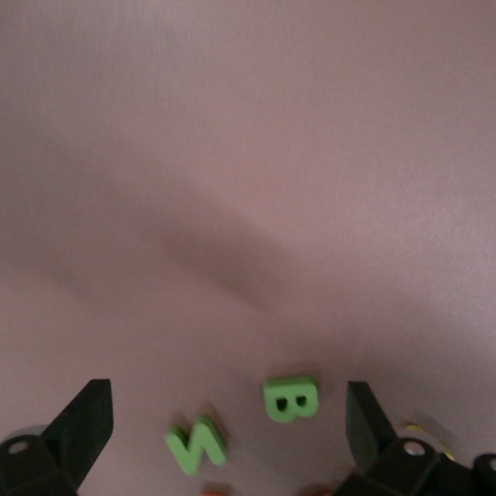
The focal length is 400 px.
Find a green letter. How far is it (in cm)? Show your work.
Location: (187, 450)
Edge pixels: (173, 454), (221, 437)
Apparent span = sqrt((221 - 173)^2 + (454 - 437)^2) = 51 px
Actual span: about 3.2 cm
Depth = focal length * actual span / apparent span = 400 * 3.2 / 51 = 25.1 cm
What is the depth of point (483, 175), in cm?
20.7
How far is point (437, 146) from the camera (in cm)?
20.5
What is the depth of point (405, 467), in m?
0.097
